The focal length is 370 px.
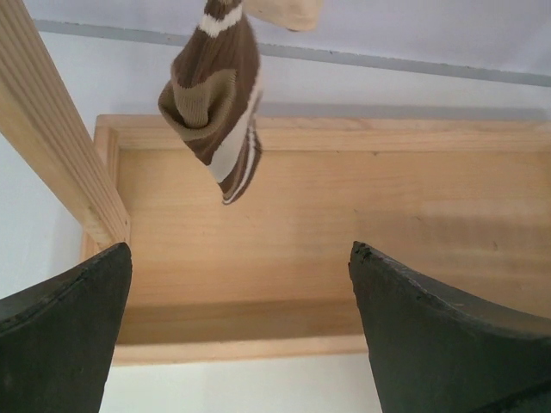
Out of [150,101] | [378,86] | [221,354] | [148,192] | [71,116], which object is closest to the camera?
[71,116]

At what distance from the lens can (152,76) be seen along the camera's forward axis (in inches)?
17.62

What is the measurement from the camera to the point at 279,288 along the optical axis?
37.6cm

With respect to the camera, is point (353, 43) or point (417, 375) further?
point (353, 43)

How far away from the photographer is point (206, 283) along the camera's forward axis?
365 mm

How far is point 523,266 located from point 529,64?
30.5cm

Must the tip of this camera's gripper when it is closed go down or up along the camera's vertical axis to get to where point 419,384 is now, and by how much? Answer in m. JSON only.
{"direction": "down", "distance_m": 0.026}

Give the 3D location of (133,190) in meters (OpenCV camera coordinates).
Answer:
(-0.153, -0.017, 0.384)

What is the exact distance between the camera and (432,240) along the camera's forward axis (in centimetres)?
42.6

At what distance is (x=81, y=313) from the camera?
99 mm

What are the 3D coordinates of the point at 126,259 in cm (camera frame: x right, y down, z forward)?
(-5.8, 2.1, 14.0)

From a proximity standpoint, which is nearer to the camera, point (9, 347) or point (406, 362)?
point (9, 347)

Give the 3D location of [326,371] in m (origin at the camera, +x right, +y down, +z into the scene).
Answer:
(0.049, 0.159, 0.361)

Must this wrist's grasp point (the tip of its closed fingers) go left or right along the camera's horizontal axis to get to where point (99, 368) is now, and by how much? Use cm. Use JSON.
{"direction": "left", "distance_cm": 4.1}

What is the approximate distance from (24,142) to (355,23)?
0.438m

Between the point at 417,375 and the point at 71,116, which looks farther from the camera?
the point at 71,116

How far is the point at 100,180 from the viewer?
0.258 m

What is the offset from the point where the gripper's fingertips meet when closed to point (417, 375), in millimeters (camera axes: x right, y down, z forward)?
(50, 24, -53)

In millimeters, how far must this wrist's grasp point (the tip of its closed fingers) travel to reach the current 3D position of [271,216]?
254

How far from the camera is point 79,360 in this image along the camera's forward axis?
9.7 centimetres

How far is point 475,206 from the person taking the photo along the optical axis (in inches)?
17.77

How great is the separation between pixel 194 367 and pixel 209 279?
0.275ft

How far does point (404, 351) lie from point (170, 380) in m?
0.294

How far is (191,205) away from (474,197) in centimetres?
33.0

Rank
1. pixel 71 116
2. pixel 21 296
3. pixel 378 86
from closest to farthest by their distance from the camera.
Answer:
pixel 21 296 → pixel 71 116 → pixel 378 86

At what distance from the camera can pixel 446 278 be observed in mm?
413

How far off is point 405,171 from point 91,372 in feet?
1.358
